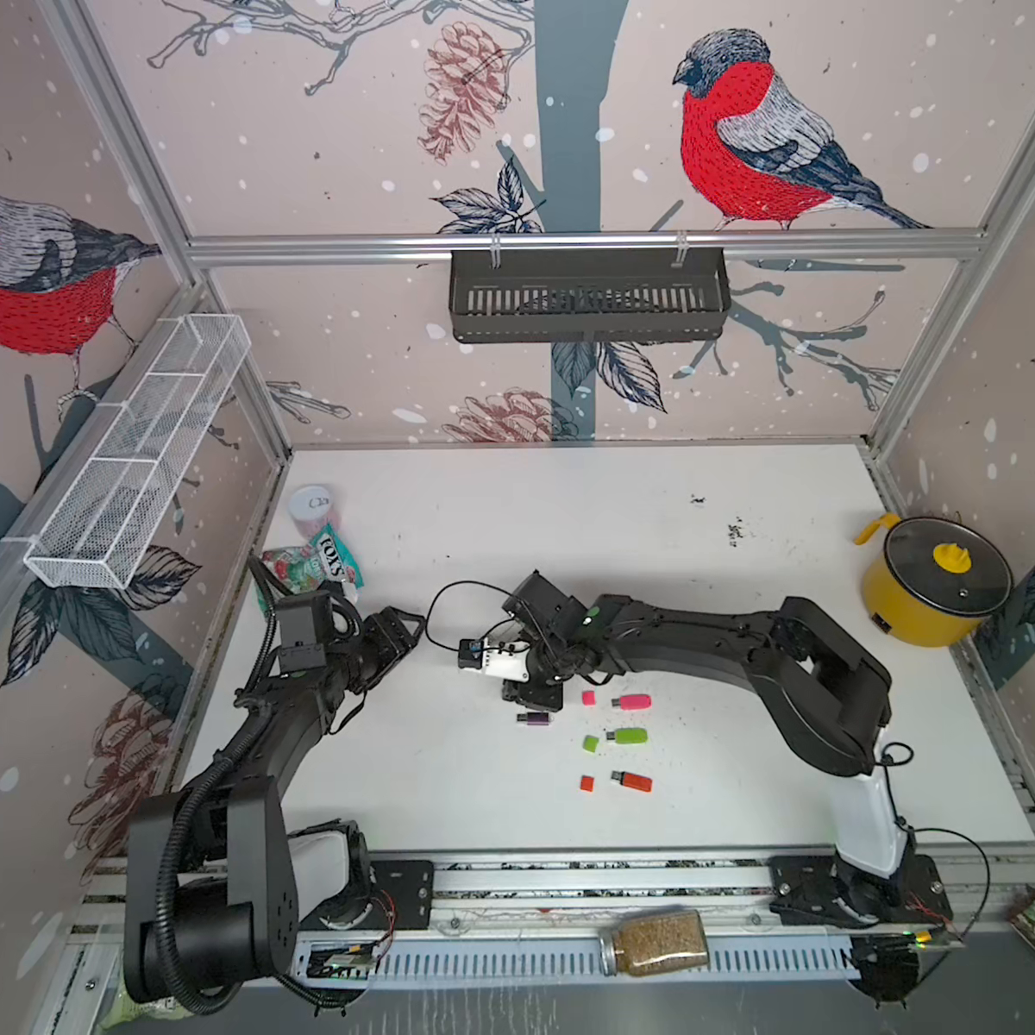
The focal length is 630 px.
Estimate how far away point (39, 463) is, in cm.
71.0
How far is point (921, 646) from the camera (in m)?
0.960
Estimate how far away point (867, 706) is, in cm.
52.4
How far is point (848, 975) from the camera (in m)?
0.698
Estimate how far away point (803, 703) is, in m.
0.502
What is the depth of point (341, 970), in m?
0.725
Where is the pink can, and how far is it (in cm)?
(313, 509), 107.5 cm
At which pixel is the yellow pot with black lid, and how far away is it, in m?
(931, 581), 0.925 m
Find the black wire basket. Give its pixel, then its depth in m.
(564, 294), 1.081 m
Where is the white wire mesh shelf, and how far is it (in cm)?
(135, 448), 80.0 cm
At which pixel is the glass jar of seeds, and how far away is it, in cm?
(655, 942), 67.6 cm
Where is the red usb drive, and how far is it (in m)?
(620, 776), 0.833 m
